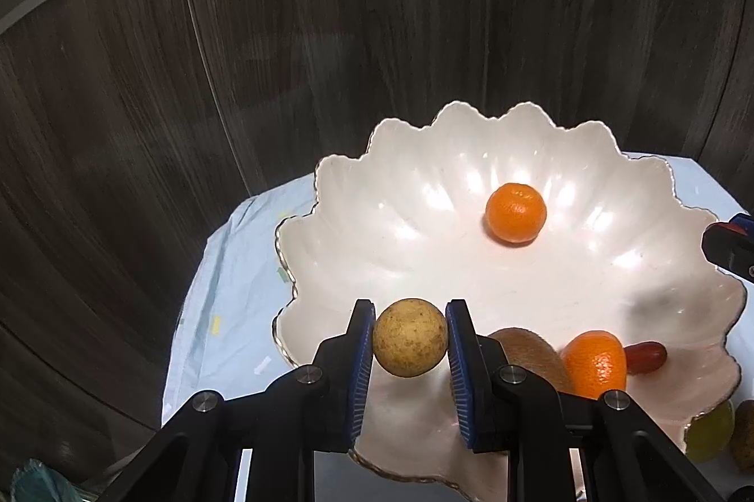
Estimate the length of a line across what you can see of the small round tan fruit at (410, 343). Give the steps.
Real size ≈ 2.6 cm
Edge pixels: (410, 298), (410, 378)
Size in the image = 378 - 298 = 80 px
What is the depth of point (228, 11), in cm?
25.2
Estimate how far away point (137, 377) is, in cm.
35.7
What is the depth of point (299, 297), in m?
0.163
